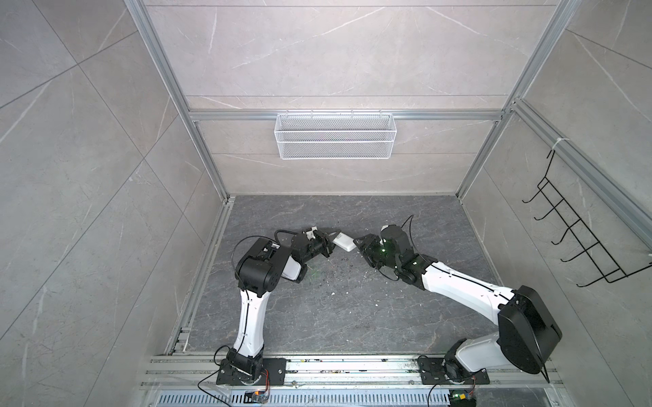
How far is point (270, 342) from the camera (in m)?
0.81
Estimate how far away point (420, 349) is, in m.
0.80
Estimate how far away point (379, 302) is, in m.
0.89
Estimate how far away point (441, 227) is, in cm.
111.3
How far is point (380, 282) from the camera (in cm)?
94.1
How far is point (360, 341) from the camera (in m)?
0.81
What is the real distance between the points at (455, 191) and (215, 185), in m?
1.20
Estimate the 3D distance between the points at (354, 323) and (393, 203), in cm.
60.3
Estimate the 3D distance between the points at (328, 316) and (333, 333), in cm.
5.7
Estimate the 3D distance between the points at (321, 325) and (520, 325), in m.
0.58
